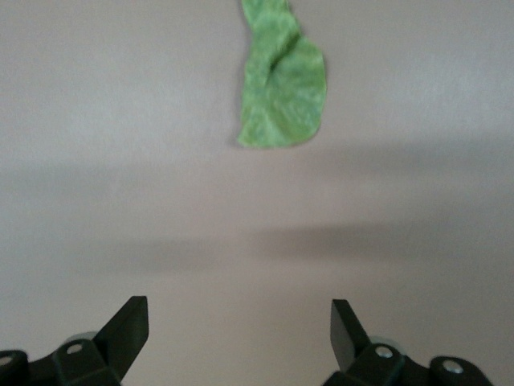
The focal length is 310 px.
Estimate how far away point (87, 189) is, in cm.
31.9
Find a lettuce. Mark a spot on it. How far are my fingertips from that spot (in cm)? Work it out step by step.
Where the fingertips would meet: at (239, 314), depth: about 16.4 cm
Lettuce: at (281, 88), depth: about 27.9 cm
Ahead = object depth - fingertip depth = 27.9 - 16.4 = 11.5 cm
Right of the fingertips: about 3.0 cm
Down from the fingertips: about -15.9 cm
Straight-line distance = sqrt(ahead^2 + right^2 + down^2) = sqrt(11.5^2 + 3.0^2 + (-15.9)^2) = 19.9 cm
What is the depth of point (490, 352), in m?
0.33
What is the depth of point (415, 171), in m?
0.29
